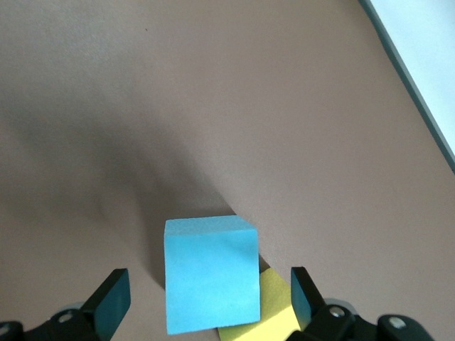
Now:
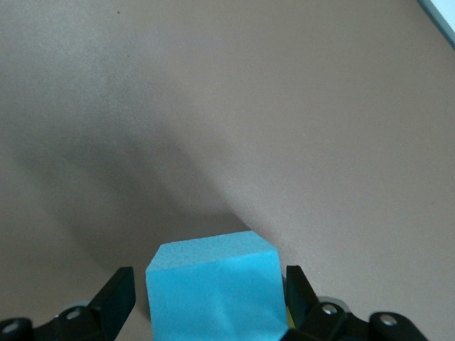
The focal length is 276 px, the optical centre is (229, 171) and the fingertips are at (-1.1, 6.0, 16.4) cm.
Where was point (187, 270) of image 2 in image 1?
[193, 238]
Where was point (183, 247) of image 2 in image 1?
[185, 223]
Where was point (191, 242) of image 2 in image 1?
[190, 220]
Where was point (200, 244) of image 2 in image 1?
[198, 221]
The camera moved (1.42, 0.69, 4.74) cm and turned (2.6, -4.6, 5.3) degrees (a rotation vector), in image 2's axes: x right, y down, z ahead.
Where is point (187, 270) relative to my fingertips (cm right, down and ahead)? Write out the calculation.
In image 1: (193, 238)
Lens distortion: small
Without the rotation = (193, 238) rotated by (-2.6, 4.6, -5.3) degrees = (222, 253)
Parallax in x = 222 - 187 = 35 px
Pixels from centre = 222 - 229 = -7 px
Depth = (focal length * move right - pixels from centre * move ahead) / parallax = (276 * 1.42 - (-7) * 4.74) / 35 = (391.92 - (-33.18)) / 35 = 425.1 / 35 = 12.1 cm
Right of the camera = (x - centre x) * depth / focal length = (187 - 229) * 12.1 / 276 = -1.8 cm
Down from the camera = (y - centre y) * depth / focal length = (270 - 171) * 12.1 / 276 = 4.3 cm
Offset = (right, down, depth) - fingertips = (-1.8, 4.3, 12.1) - (-1.1, 6.0, 16.4) = (-0.7, -1.7, -4.3) cm
Is that point where the fingertips would close? no
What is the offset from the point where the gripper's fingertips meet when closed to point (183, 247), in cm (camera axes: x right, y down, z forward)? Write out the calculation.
In image 1: (185, 223)
Lens distortion: small
Without the rotation = (185, 223) rotated by (-2.6, 4.6, -5.3) degrees = (213, 238)
Parallax in x = 213 - 183 = 30 px
Pixels from centre = 213 - 229 = -16 px
Depth = (focal length * move right - pixels from centre * move ahead) / parallax = (276 * 1.42 - (-16) * 4.74) / 30 = (391.92 - (-75.84)) / 30 = 467.76 / 30 = 15.6 cm
Right of the camera = (x - centre x) * depth / focal length = (183 - 229) * 15.6 / 276 = -2.6 cm
Down from the camera = (y - centre y) * depth / focal length = (247 - 171) * 15.6 / 276 = 4.3 cm
Offset = (right, down, depth) - fingertips = (-2.6, 4.3, 15.6) - (-1.1, 6.0, 16.4) = (-1.5, -1.7, -0.8) cm
Is that point where the fingertips would close? maybe
